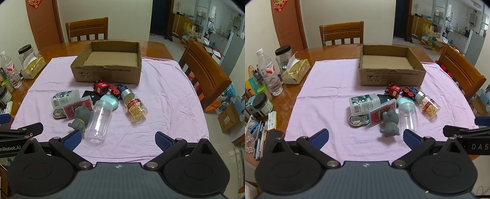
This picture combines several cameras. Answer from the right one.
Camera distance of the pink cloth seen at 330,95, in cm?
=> 39.6 centimeters
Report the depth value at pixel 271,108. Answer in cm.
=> 33.4 centimeters
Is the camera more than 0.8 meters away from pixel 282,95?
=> nope
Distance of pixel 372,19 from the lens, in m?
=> 1.711 meters
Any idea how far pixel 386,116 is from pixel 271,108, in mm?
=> 423 millimeters
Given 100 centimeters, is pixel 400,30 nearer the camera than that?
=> nope
